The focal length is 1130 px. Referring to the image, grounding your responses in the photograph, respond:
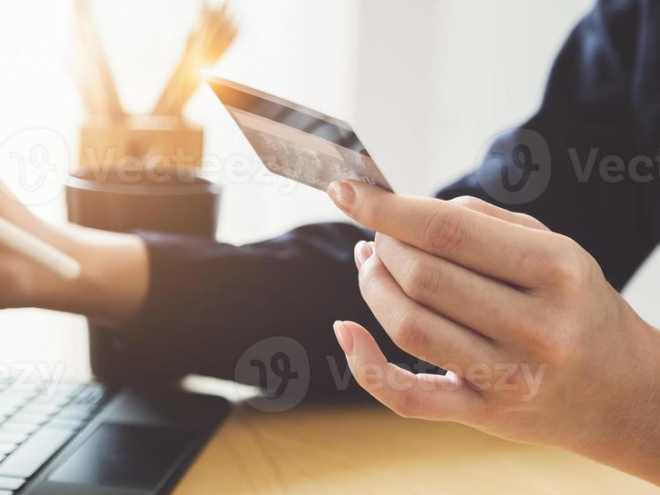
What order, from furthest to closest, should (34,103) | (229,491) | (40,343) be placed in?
1. (34,103)
2. (40,343)
3. (229,491)

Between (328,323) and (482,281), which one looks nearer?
(482,281)

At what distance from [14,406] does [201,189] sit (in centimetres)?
25

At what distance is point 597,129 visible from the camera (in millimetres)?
966

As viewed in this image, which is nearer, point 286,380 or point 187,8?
point 286,380

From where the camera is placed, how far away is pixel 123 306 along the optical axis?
0.78m

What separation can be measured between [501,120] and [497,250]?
144cm

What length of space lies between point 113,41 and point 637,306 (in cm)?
94

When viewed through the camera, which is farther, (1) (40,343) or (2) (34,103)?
(2) (34,103)

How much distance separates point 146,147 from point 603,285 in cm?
59

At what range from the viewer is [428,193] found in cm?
193

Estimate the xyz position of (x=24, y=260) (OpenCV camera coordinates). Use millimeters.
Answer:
(-200, 8, 740)

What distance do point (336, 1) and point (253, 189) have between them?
0.36 metres

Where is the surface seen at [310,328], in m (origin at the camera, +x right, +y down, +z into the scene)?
(-0.01, 0.06, 0.81)

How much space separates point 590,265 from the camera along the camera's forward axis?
0.49m

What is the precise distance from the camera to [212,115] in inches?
76.9

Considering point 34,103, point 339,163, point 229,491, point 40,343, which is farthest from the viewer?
point 34,103

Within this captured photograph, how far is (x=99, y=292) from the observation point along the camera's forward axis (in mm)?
774

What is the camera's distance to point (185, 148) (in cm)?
103

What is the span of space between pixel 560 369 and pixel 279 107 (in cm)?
17

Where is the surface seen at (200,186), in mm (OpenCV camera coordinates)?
(-104, -49, 904)

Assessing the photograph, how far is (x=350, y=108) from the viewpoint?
2.04m

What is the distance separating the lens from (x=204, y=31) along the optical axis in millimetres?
1035
